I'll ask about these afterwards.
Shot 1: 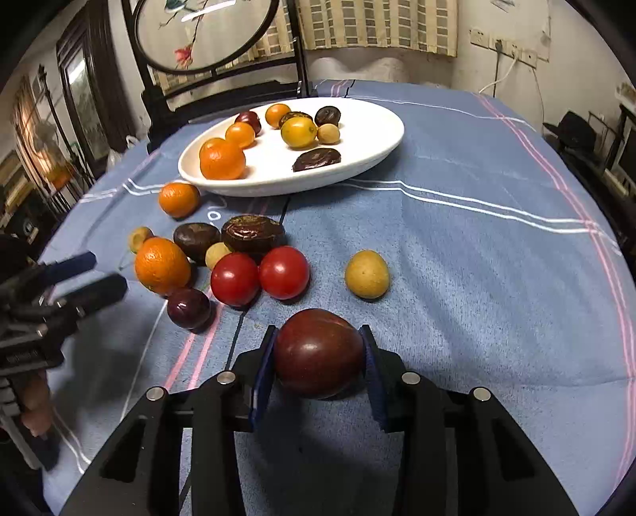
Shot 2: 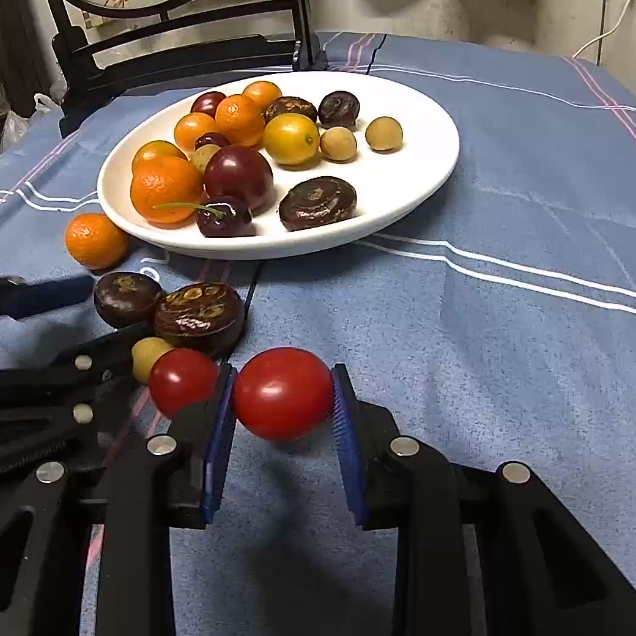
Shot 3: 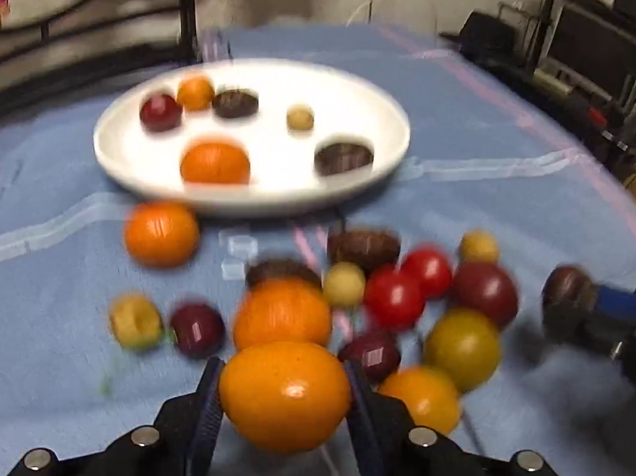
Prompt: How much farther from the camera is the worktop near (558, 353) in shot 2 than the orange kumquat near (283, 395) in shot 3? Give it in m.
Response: 0.045 metres

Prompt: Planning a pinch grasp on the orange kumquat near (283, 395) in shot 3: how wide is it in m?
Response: 0.037 metres

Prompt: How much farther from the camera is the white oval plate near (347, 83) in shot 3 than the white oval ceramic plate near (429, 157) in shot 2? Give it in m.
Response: 0.104 metres

